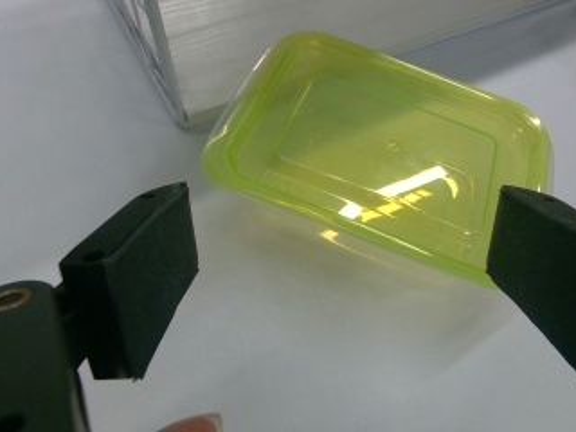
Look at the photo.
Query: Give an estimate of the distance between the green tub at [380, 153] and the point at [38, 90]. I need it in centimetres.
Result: 20.5 centimetres.
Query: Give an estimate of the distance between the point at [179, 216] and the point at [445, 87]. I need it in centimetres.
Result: 17.0 centimetres.
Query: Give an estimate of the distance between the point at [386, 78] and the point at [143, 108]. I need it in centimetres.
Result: 14.4 centimetres.
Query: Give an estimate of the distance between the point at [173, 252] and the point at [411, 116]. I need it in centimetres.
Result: 15.0 centimetres.
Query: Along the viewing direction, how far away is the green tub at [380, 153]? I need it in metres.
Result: 0.186 metres.
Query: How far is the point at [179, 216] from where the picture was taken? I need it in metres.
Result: 0.096 metres.
